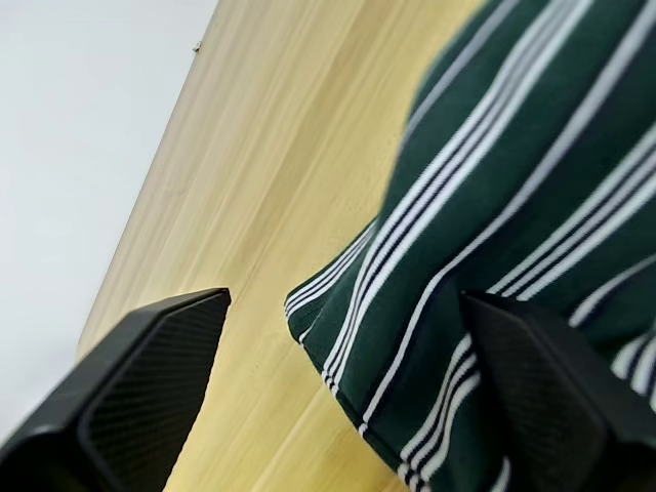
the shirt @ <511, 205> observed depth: 3 in.
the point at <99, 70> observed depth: 19 in.
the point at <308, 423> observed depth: 5 in.
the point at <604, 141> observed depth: 3 in.
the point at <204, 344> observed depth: 3 in.
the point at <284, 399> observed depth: 6 in.
